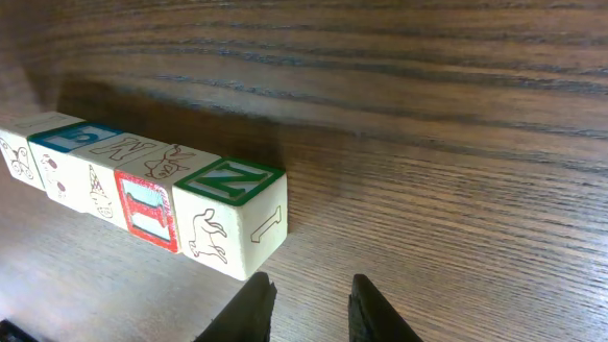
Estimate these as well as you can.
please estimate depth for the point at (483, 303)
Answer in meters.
0.110 m.
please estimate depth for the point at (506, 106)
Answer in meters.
0.085 m.
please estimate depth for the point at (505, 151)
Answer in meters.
0.090 m.
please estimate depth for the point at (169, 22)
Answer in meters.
0.128 m.
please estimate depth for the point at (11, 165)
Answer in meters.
0.175 m.
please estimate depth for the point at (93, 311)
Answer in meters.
0.289 m.
